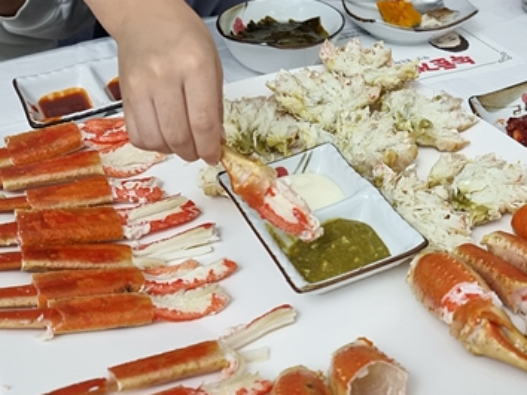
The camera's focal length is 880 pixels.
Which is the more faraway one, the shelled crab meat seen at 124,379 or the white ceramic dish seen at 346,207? white ceramic dish
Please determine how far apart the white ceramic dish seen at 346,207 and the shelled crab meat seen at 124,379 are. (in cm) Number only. 16.9
